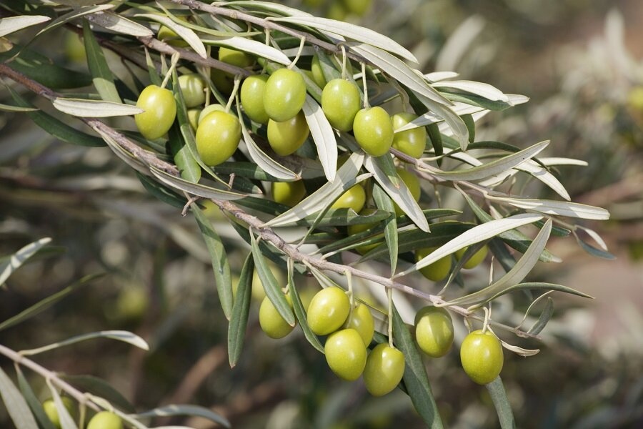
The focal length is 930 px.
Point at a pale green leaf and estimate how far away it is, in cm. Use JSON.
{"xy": [475, 237], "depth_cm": 35.7}
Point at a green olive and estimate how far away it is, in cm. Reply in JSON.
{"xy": [481, 356], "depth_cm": 34.9}
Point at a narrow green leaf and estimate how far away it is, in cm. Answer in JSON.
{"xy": [91, 336], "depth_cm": 43.8}
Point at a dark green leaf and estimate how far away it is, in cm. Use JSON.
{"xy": [217, 260], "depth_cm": 38.9}
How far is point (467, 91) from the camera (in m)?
0.367
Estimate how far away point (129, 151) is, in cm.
38.0
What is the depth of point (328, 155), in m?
0.352
